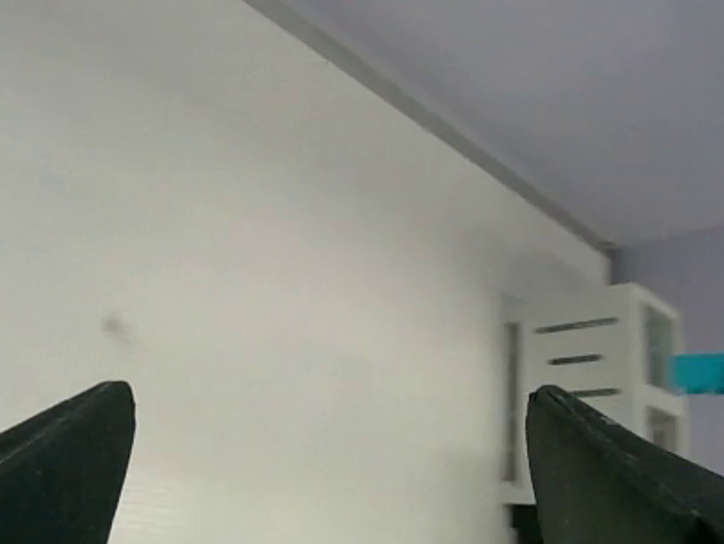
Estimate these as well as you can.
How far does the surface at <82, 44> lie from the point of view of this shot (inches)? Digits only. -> 16.2
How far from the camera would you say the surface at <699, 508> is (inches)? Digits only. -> 3.2
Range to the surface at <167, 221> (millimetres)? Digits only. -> 430
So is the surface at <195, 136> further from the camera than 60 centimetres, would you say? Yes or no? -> no
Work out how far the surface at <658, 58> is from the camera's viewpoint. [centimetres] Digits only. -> 60.6
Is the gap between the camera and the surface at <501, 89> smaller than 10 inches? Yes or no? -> no
